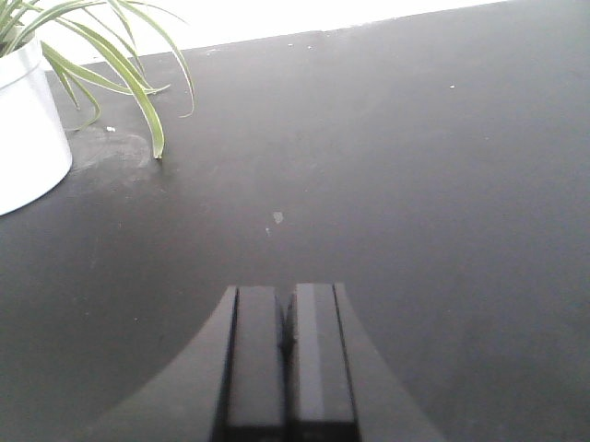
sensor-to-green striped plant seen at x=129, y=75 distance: 500 mm.
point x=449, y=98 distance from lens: 479 mm.
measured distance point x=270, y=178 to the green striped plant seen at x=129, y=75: 215 mm.
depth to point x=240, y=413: 79 mm.
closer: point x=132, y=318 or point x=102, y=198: Point x=132, y=318.
